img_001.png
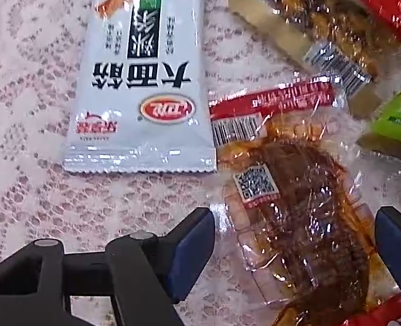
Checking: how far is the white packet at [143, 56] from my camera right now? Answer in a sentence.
From where the picture was taken, the white packet at [143, 56] is about 19.2 centimeters away.
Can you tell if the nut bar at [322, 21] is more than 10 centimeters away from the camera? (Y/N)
Y
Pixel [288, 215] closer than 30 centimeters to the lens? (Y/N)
Y
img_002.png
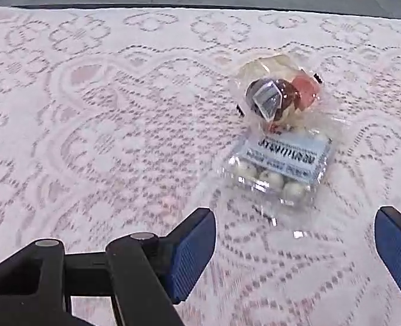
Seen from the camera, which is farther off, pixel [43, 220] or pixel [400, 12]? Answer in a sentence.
Of pixel [43, 220] and pixel [400, 12], the camera is farther from pixel [400, 12].
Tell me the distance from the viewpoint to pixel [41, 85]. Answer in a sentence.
From the look of it, pixel [41, 85] is 34.7 centimeters from the camera.
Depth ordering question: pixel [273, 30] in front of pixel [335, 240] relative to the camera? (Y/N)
N
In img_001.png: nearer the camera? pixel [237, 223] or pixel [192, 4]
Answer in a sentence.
For pixel [237, 223] versus pixel [192, 4], closer to the camera is pixel [237, 223].
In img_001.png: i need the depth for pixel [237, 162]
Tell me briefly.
The camera is separated from pixel [237, 162] by 18.0 centimeters.
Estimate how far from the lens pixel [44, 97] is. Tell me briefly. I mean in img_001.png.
The camera is separated from pixel [44, 97] by 19.0 centimeters.
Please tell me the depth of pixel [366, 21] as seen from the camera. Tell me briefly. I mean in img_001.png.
Pixel [366, 21] appears at a camera distance of 18.9 centimeters.
